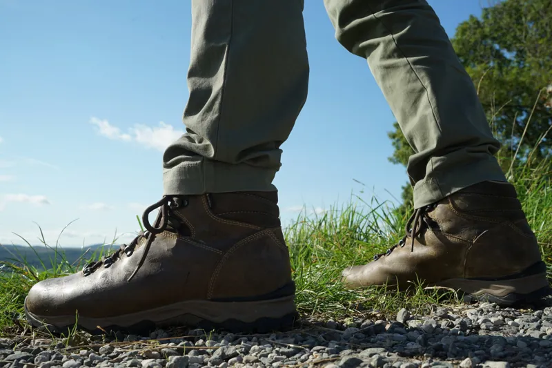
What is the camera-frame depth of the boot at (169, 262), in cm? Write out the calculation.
Edges: (27, 294), (295, 294)
Real size parallel to the image plane ≈ 31.1 cm
Size in pixels = 295 − 27 = 268 px
Focal length ≈ 520 px
Depth = focal length × real size ÷ size in pixels = 520 × 31.1 ÷ 268 = 60.3 cm
